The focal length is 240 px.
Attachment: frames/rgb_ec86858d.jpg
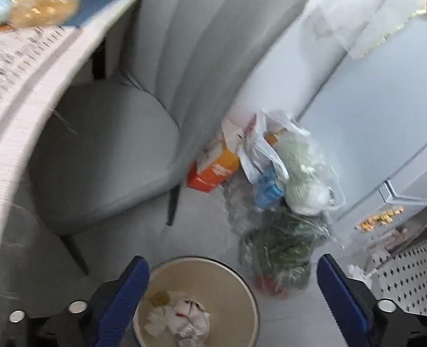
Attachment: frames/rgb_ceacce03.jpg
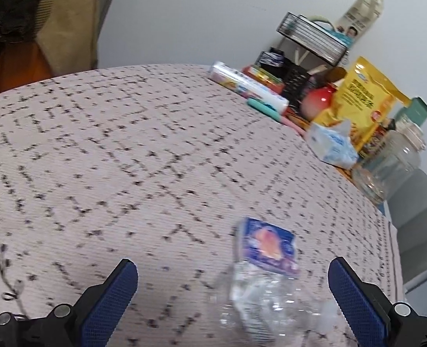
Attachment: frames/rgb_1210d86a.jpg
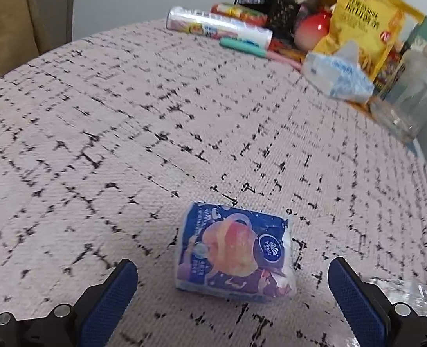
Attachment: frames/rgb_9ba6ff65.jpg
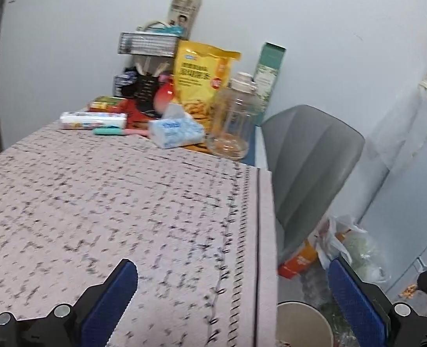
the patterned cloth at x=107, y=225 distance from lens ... 356 mm
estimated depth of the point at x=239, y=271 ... 336 mm
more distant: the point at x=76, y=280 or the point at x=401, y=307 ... The point at x=76, y=280
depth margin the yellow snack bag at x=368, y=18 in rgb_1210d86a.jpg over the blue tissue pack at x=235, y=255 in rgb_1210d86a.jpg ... 263 mm
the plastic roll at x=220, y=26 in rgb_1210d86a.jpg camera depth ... 391 mm
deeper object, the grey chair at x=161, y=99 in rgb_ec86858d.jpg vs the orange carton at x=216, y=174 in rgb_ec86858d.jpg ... The orange carton
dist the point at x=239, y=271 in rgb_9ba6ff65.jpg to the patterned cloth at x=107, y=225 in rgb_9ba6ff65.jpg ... 221 mm
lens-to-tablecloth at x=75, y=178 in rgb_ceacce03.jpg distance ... 200 mm
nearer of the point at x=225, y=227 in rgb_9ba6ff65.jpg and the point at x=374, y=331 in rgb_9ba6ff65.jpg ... The point at x=374, y=331 in rgb_9ba6ff65.jpg
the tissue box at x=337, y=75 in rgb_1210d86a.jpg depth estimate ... 340 mm
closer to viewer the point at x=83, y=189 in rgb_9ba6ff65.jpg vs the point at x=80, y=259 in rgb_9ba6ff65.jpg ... The point at x=80, y=259 in rgb_9ba6ff65.jpg
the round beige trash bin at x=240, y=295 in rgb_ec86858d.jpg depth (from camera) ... 455 mm
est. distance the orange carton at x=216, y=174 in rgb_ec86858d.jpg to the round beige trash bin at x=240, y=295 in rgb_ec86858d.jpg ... 582 mm
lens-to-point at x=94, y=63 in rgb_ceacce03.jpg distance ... 551 mm
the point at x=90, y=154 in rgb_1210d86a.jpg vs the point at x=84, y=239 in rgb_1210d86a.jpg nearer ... The point at x=84, y=239 in rgb_1210d86a.jpg
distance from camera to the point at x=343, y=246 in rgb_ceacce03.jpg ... 316 mm
